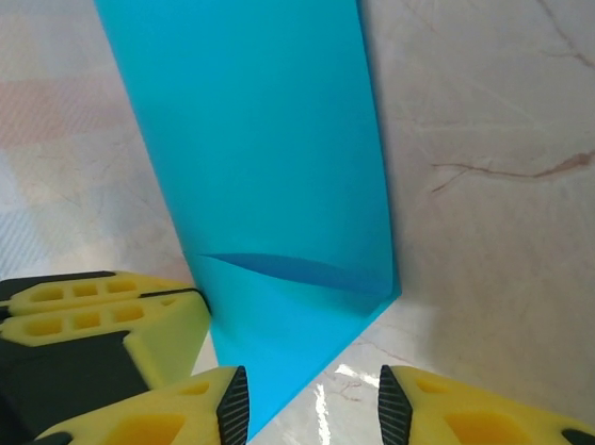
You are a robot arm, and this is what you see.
Measured point to point, pixel x=159, y=303 and the paper at x=258, y=153 are 2.7 inches apart.
Measured point to point, pixel x=552, y=246 and pixel x=462, y=352 are 1.3 inches apart.
Measured point to point, pixel x=485, y=356 and pixel x=382, y=37 are 2.6 inches apart.
Measured point to point, pixel x=285, y=129 and pixel x=91, y=129 are 4.8 inches apart.
The paper at x=258, y=153 is at a depth of 4.3 inches.
